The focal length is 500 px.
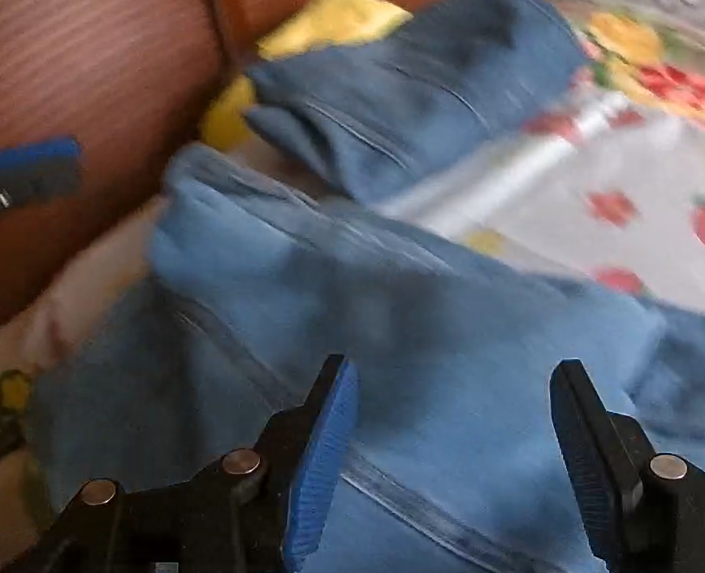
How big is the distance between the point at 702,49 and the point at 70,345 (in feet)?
4.407

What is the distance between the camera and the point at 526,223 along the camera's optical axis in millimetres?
291

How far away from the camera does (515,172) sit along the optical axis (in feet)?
1.050

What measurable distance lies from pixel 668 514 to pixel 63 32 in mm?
861

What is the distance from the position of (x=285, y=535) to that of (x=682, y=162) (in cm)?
35.6

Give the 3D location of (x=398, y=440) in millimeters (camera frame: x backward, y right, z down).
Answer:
(-142, 12, 45)

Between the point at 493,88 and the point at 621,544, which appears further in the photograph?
the point at 493,88

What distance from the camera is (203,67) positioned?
32.24 inches

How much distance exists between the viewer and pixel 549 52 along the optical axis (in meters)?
0.347

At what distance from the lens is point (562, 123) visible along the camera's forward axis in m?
0.347

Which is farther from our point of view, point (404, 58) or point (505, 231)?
point (404, 58)

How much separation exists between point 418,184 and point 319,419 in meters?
0.243

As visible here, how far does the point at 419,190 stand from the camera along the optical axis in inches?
12.59

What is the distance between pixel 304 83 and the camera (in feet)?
1.107

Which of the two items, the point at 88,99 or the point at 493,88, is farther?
the point at 88,99

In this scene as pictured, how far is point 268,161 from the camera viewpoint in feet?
1.296

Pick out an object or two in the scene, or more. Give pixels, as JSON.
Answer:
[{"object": "jeans", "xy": [466, 350]}]

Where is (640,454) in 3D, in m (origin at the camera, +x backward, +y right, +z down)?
(-0.074, 0.049, 0.031)
